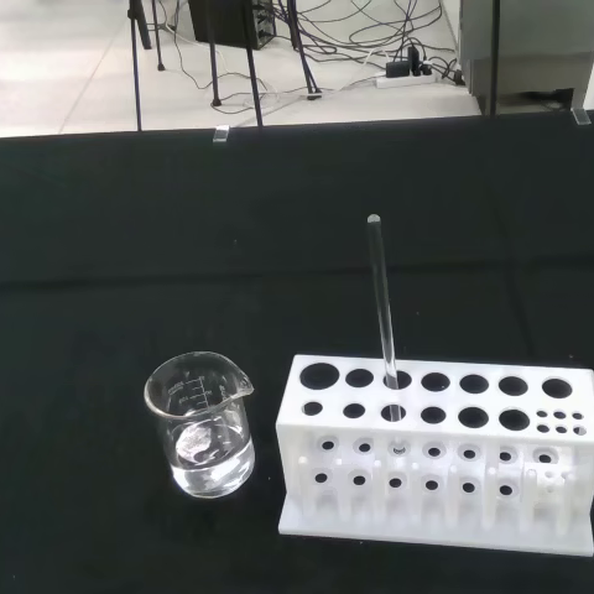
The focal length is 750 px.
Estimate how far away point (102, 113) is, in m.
2.63
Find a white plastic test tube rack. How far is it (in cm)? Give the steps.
Pixel: (489, 460)
Endpoints: (435, 544), (444, 363)
Size in the image = √((444 − 435)² + (544 − 363)²) = 181 px
Real size ≈ 13.1 cm
Depth = focal length × real size ÷ size in the image = 750 × 13.1 ÷ 181 = 54.3 cm
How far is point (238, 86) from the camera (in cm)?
278.7
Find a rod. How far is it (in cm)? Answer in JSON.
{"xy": [374, 222], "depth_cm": 43.7}
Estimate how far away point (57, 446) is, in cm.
63.2
